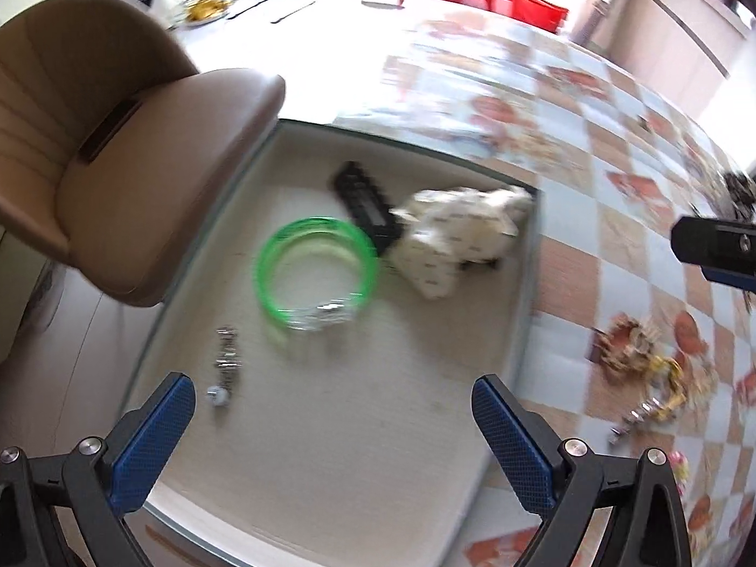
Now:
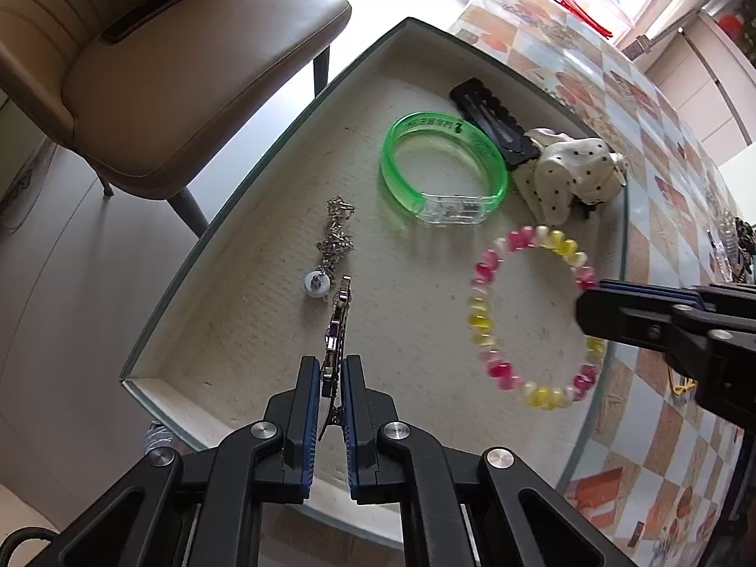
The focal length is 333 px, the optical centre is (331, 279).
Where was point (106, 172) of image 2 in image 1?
[101, 289]
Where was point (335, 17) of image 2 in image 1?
[271, 98]
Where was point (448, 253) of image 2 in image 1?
[323, 353]
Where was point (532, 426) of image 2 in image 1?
[434, 493]
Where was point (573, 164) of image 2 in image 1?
[437, 234]
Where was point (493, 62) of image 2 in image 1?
[369, 137]
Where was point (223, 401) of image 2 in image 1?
[174, 478]
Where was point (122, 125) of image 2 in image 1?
[105, 247]
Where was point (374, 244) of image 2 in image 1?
[259, 357]
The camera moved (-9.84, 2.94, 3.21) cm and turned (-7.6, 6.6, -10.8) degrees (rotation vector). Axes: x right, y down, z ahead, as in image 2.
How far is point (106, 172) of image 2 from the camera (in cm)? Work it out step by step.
Match in image 1: (101, 289)
Lens distortion: too large to triangulate
Depth ≈ 33.2 cm
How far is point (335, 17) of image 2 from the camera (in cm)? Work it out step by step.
Match in image 1: (271, 98)
Lens distortion: too large to triangulate
Depth ≈ 42.3 cm
